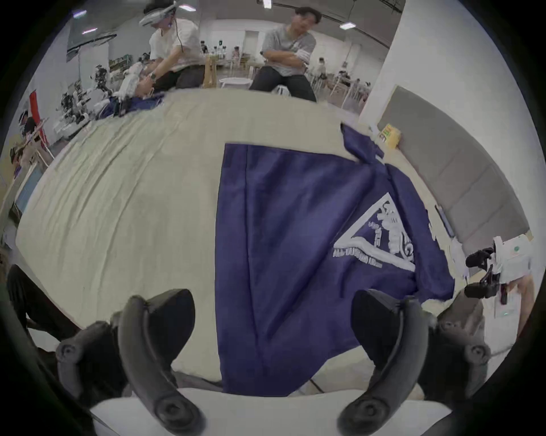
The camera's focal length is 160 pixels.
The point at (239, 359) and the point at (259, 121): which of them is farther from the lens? the point at (259, 121)
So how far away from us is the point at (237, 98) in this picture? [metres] 0.613 m
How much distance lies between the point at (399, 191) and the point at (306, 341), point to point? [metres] 0.459 m
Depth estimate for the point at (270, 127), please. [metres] 0.461 m
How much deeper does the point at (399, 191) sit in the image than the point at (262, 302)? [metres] 0.194 m
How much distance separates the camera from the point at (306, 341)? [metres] 0.167 m
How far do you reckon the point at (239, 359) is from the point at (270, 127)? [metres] 0.561 m
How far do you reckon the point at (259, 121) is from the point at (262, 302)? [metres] 0.519 m
